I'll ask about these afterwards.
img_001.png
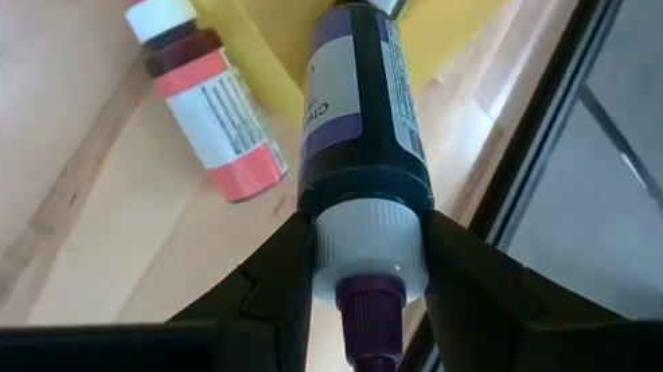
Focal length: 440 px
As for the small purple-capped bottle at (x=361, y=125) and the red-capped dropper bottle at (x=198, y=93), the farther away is the red-capped dropper bottle.
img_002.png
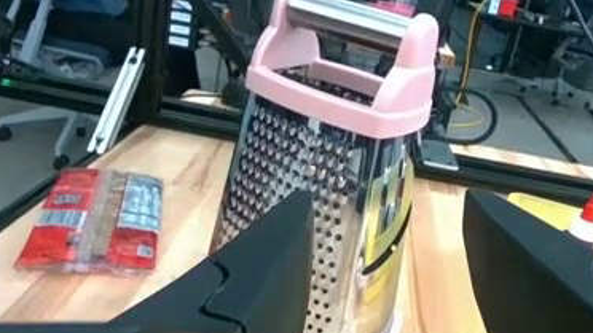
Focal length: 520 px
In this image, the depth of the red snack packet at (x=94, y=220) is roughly 0.496 m.
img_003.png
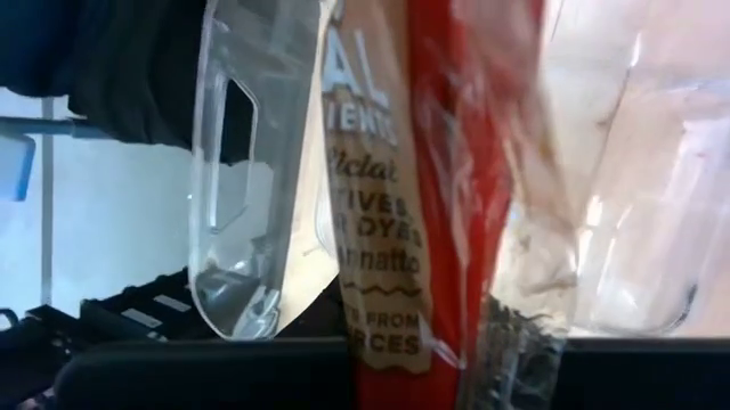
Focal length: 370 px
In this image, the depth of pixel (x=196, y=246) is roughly 0.182 m.
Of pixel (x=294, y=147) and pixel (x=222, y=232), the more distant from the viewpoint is pixel (x=294, y=147).
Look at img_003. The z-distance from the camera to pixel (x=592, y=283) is 0.215 m.
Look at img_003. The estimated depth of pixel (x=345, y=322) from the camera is 0.063 m.
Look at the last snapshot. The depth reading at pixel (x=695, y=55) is 0.186 m.
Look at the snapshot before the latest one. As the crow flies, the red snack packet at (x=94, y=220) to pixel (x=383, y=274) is 0.283 m.
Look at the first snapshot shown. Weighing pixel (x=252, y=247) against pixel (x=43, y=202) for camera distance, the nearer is pixel (x=43, y=202).
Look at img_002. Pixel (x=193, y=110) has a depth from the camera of 0.788 m.
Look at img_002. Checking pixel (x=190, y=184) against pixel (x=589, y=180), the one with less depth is pixel (x=190, y=184).
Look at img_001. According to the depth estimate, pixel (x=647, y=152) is 2.086 m from the camera.
